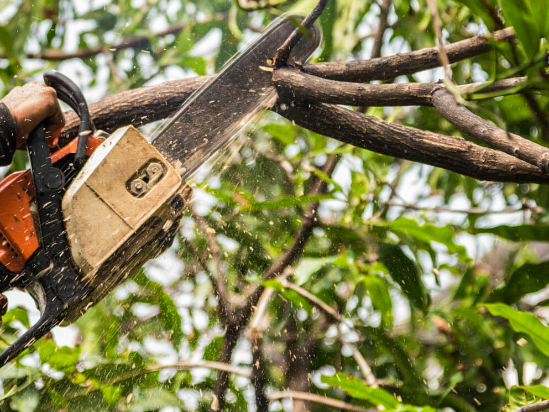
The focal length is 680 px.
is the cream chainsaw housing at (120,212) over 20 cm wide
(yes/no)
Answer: no
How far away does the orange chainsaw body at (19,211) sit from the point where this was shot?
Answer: 100.9 cm
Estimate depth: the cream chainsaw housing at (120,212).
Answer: 99.7 cm
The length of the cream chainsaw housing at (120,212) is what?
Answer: 28.7 cm
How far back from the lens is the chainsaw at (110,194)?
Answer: 99.2 cm
